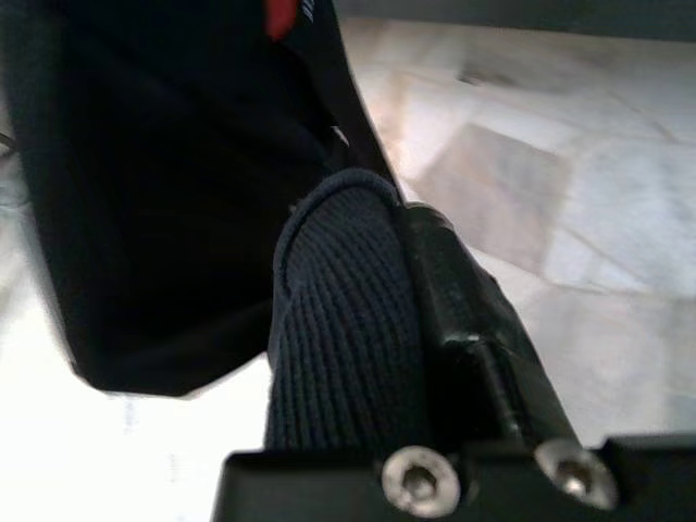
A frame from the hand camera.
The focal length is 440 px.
I'd like to know which is nearer the camera: the surface at (653, 128) or the surface at (446, 282). Return JSON.
Answer: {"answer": "surface at (446, 282)"}
I need to know if the surface at (352, 199) is closer than 10 centimetres to the camera. Return JSON.
Answer: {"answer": true}
Say the depth of the surface at (649, 485). (Unit: centimetres) Return JSON.
Answer: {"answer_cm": 5}
